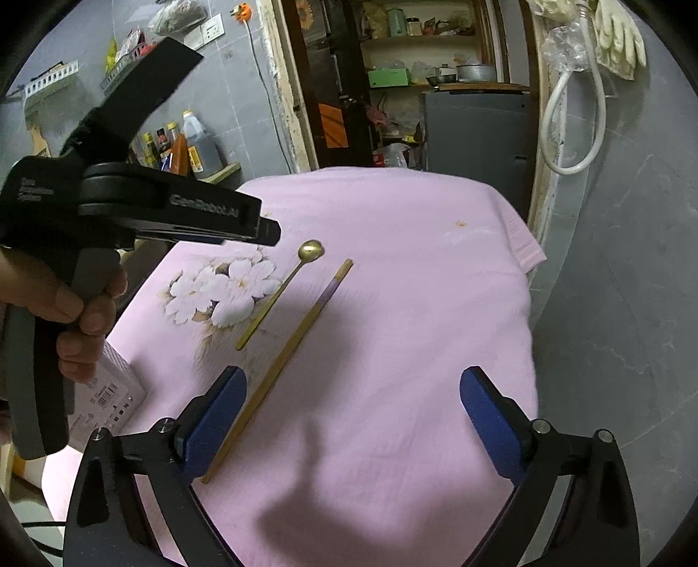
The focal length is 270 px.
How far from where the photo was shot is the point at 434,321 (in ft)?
0.66

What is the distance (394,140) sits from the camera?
5.348 ft

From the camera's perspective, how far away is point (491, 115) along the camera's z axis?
2.375ft

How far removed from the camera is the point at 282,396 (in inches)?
6.88

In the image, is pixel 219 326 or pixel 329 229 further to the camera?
pixel 329 229

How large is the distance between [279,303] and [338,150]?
1.46 meters

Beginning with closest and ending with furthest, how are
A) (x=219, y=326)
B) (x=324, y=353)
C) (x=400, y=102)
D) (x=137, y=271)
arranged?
(x=324, y=353) → (x=219, y=326) → (x=137, y=271) → (x=400, y=102)

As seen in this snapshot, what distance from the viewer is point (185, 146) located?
2.101 ft

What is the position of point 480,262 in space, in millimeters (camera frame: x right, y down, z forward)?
(126, -31, 240)

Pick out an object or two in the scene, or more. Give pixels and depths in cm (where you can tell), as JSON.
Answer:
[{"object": "spoon", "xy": [279, 292], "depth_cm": 25.6}, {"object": "white barcoded box", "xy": [109, 392]}]

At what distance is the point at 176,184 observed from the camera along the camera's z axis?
77 mm

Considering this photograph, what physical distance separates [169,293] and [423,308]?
12.27 inches

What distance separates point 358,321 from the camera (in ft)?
0.70

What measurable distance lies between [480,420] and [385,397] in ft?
0.27

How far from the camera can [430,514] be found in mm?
103

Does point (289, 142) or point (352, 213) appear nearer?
point (352, 213)

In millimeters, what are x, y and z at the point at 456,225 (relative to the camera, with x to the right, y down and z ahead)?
(125, -81, 292)

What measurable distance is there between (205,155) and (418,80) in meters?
1.49
